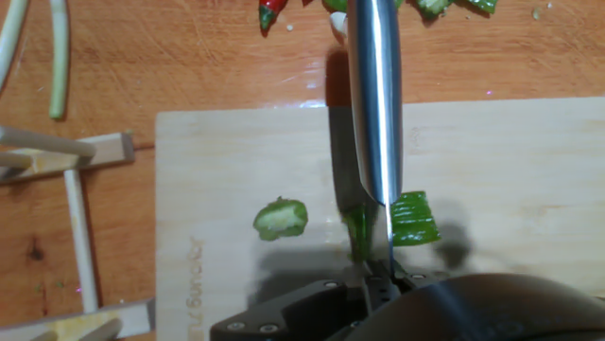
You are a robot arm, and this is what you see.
How wide does the chili pepper at 280,221 measure in m?
0.025 m

Using depth, how far is the chili pepper at 280,221 from the cutting board at 505,157 in m?
0.161 m

The cutting board — depth in m?
0.296 m

distance from camera to the chili pepper at 280,221 in m?
0.287 m

What's the physical length of the chili pepper at 280,221 in m?
0.036 m

